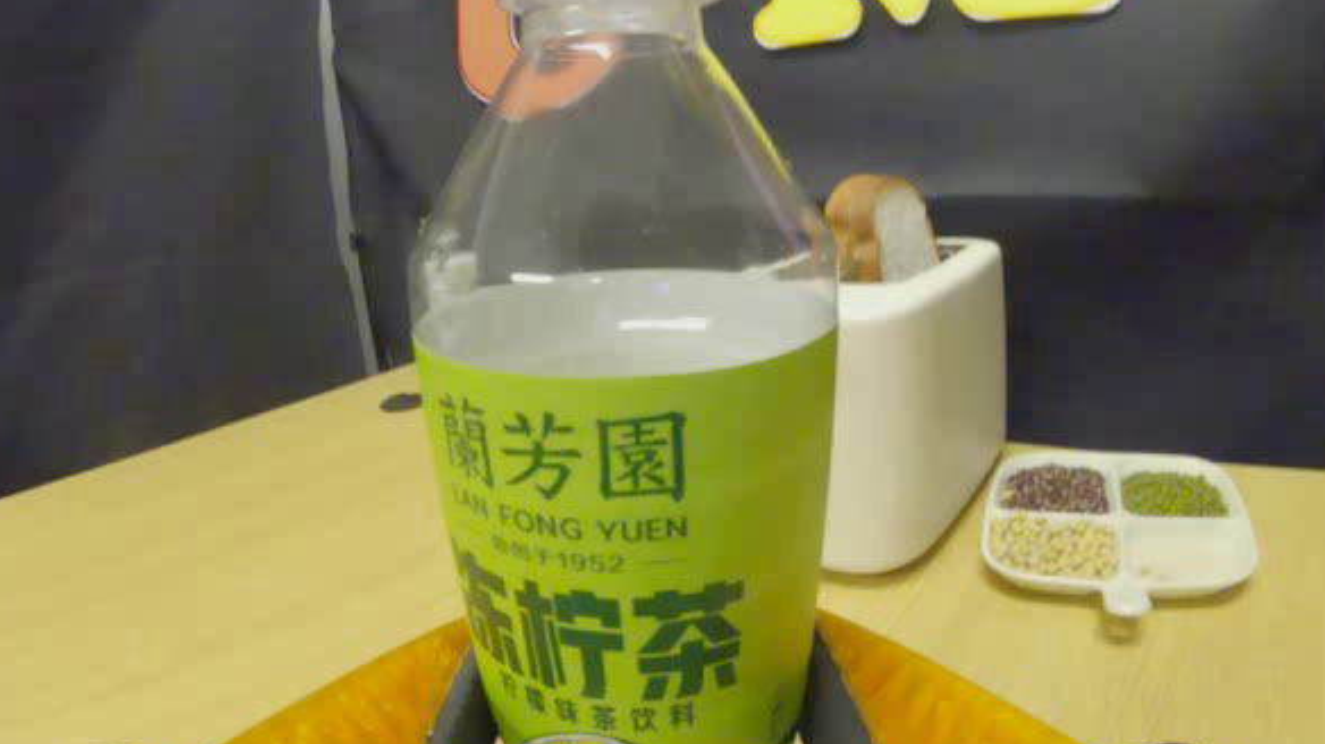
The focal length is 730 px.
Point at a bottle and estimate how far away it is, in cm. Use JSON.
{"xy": [627, 243], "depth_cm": 8.5}
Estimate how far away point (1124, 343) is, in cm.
49.4
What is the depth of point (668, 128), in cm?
9.0
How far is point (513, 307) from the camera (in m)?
0.085
